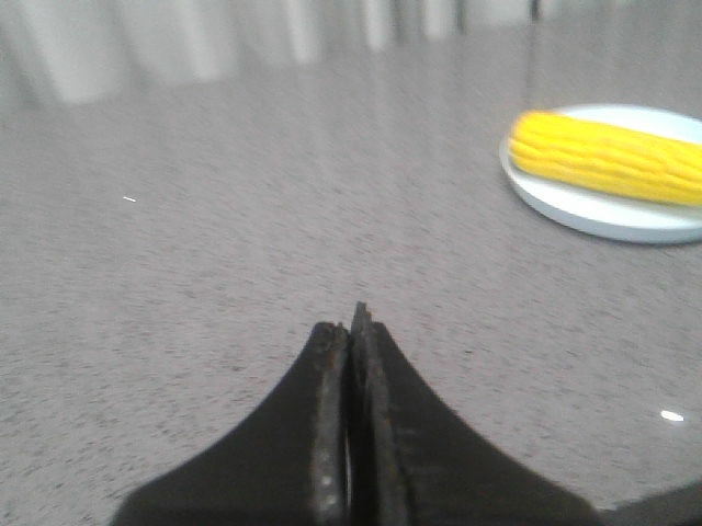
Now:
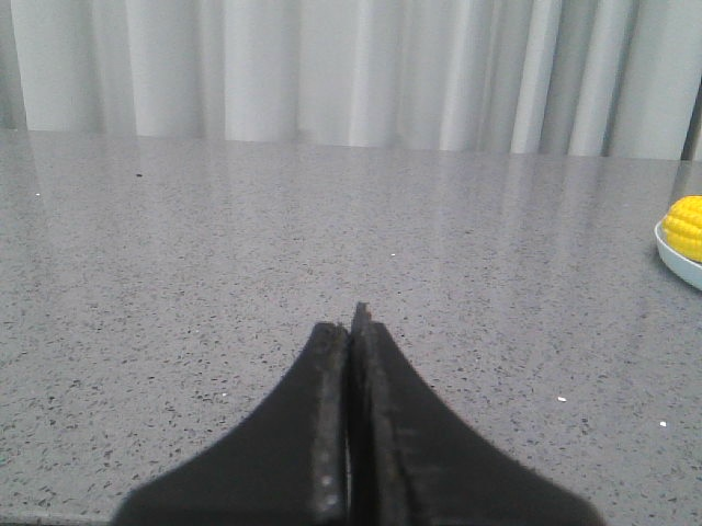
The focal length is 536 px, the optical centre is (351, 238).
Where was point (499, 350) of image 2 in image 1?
hidden
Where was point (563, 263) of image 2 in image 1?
[427, 210]
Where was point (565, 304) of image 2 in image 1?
[431, 266]
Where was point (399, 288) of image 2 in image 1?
[279, 290]
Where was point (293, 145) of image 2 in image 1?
[140, 93]
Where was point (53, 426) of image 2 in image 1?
out of view
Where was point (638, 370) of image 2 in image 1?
[494, 333]
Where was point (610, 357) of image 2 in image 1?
[470, 324]
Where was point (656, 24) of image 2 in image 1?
out of view
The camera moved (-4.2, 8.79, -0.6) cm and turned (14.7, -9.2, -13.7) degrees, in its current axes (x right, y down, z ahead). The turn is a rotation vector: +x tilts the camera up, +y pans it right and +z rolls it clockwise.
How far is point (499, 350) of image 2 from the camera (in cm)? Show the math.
Same point in image 1: hidden, so can't triangulate
Depth ≈ 29.4 cm
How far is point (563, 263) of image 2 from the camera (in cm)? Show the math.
Same point in image 1: (427, 210)
Lens distortion: small
With the camera's turn undone = (427, 210) rotated by (-14.7, 9.2, 13.7) degrees = (508, 381)
Disparity in y = 381 - 263 = 118 px
Pixels from centre = 381 - 238 = 143 px
Depth = (focal length · move down - pixels from centre · move ahead) / disparity = (536 · 8.79 - 143 · (-0.6)) / 118 = (4711.44 - (-85.8)) / 118 = 4797.24 / 118 = 40.7 cm
